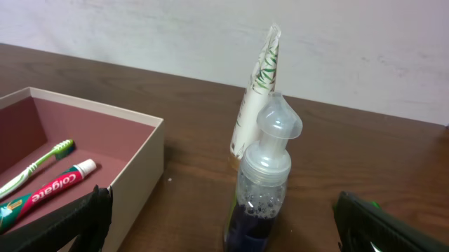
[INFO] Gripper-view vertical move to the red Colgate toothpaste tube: Down
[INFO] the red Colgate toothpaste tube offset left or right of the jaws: Left: 21.2 centimetres
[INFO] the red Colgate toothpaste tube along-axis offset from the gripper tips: 10.0 centimetres
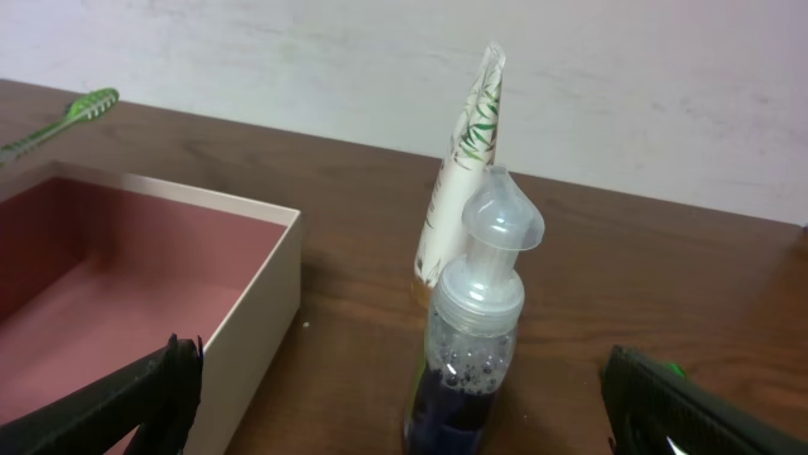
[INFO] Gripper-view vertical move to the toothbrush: Up
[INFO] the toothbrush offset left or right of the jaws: Left: 18.9 centimetres
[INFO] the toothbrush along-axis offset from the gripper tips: 17.9 centimetres
